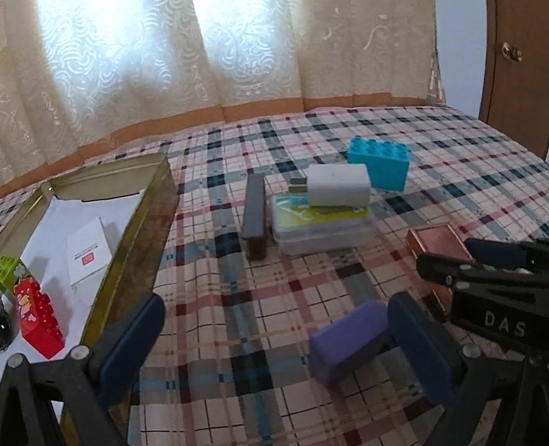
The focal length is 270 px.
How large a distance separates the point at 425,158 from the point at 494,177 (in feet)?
0.35

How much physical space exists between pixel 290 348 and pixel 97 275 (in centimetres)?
14.1

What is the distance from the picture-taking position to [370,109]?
0.46m

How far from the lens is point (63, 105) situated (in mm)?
323

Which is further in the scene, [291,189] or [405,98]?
[405,98]

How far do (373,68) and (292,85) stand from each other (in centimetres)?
16.9

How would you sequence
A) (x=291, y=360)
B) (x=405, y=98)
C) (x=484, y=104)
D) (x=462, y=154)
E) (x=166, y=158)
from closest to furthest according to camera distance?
1. (x=291, y=360)
2. (x=166, y=158)
3. (x=462, y=154)
4. (x=405, y=98)
5. (x=484, y=104)

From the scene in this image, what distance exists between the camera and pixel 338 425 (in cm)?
10.6

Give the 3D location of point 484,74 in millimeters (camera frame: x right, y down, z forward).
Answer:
(651, -455, 542)

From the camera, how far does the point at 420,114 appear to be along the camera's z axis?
0.45 metres

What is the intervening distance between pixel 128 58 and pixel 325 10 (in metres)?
0.34

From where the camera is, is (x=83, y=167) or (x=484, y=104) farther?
(x=484, y=104)

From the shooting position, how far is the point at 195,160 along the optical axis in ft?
1.15

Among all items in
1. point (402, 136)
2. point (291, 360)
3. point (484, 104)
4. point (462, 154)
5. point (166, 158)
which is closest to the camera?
point (291, 360)

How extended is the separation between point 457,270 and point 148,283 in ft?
0.66

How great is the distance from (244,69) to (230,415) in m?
0.45

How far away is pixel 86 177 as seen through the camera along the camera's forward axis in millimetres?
266

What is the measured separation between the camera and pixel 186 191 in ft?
0.95

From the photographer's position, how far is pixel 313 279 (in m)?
0.18

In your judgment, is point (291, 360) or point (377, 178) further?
point (377, 178)

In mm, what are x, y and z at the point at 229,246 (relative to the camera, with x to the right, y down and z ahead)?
(-36, 19, 216)

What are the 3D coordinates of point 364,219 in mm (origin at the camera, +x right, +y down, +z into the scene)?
(67, -2, 194)

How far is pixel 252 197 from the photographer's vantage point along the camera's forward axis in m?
0.23
